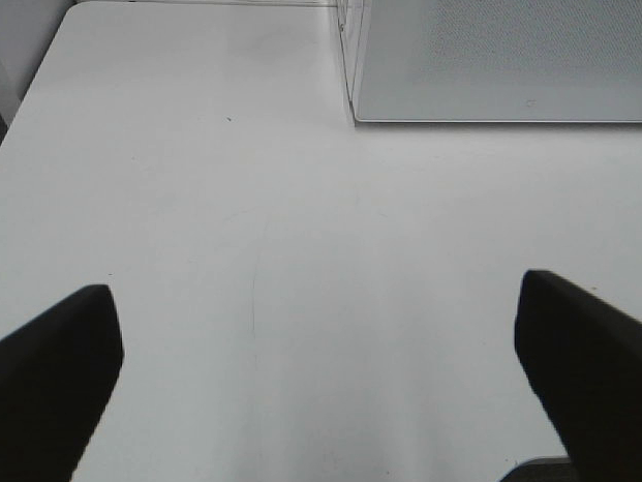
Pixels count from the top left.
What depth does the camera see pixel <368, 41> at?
around 18.2 inches
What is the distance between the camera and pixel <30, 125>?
around 20.4 inches
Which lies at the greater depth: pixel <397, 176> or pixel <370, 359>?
pixel <397, 176>
